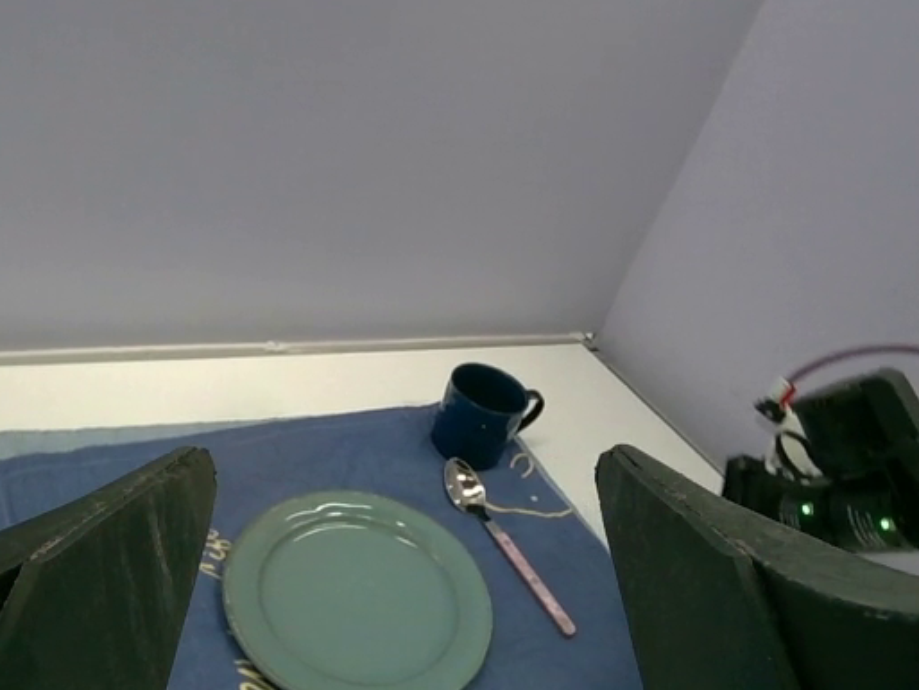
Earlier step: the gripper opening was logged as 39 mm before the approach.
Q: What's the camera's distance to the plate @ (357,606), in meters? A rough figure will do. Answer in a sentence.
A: It's about 0.56 m away.
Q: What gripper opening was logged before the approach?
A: The logged gripper opening was 39 mm.
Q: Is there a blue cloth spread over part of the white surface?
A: Yes, a blue cloth covers part of the white surface.
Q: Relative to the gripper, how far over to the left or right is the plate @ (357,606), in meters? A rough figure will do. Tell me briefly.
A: 0.05 m left, more or less.
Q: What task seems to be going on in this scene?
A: It looks like a place setting is being arranged on a table.
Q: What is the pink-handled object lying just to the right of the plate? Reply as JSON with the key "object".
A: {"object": "spoon"}
